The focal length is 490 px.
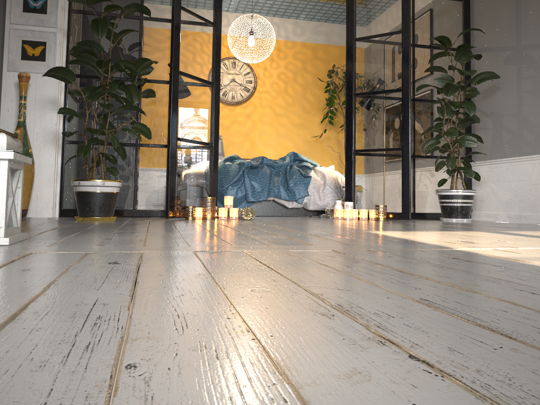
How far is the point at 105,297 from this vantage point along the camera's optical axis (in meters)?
0.85

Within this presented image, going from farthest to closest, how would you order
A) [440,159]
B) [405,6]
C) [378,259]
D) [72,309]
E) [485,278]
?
[440,159] → [405,6] → [378,259] → [485,278] → [72,309]

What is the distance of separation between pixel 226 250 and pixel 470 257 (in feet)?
2.55

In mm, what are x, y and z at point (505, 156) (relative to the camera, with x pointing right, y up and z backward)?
(2227, 434, -4565)

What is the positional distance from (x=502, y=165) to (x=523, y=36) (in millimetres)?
1196

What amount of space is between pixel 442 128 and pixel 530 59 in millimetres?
979

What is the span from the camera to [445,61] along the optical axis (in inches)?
196

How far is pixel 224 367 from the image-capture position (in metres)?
0.50

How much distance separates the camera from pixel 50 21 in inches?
156

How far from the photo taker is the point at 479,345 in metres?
0.59

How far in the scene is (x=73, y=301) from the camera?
82 cm

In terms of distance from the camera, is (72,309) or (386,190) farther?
(386,190)

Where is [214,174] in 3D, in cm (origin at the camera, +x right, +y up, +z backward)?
(-50, 26, -440)

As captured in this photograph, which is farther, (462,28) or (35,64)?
(462,28)

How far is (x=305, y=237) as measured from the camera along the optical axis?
88.3 inches

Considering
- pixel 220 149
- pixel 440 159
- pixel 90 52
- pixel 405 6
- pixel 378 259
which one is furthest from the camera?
pixel 220 149

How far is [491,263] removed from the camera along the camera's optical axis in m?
1.38

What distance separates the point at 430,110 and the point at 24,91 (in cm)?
375

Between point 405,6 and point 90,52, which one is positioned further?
point 405,6

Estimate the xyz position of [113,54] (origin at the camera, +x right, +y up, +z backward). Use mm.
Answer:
(-1382, 1305, -4234)

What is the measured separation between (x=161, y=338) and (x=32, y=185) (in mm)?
3611

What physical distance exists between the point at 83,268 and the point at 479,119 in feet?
13.6

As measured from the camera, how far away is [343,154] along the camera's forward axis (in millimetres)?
7565
